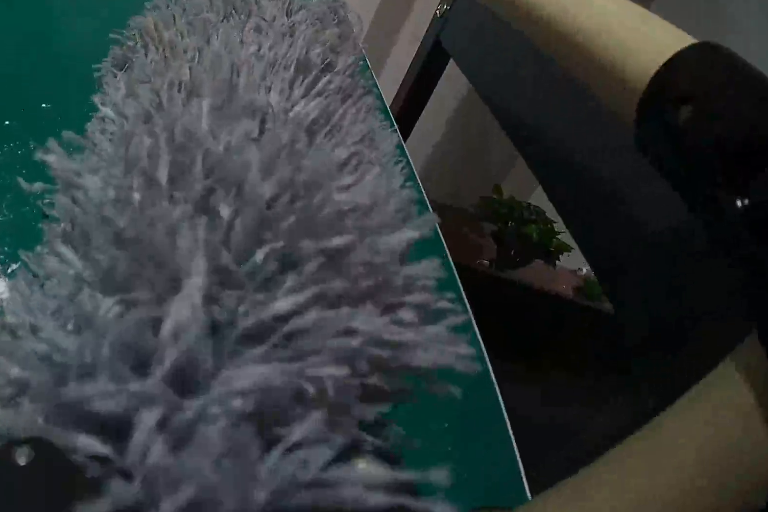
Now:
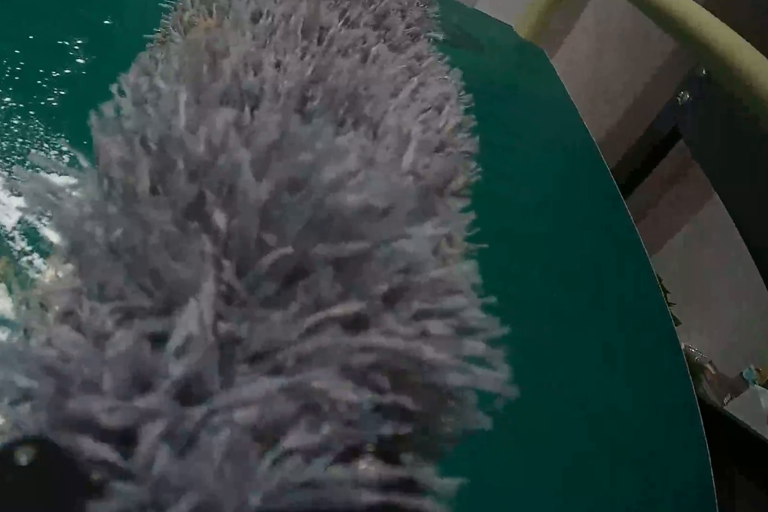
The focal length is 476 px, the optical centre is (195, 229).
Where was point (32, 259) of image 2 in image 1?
out of view
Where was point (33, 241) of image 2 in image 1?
out of view
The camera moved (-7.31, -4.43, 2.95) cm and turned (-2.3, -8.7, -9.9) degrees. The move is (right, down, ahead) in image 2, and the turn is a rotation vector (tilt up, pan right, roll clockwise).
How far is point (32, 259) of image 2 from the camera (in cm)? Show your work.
In image 1: out of view, so can't triangulate
Estimated depth ≈ 13.1 cm
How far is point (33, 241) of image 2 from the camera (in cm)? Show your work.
In image 1: out of view, so can't triangulate
Estimated depth ≈ 13.5 cm
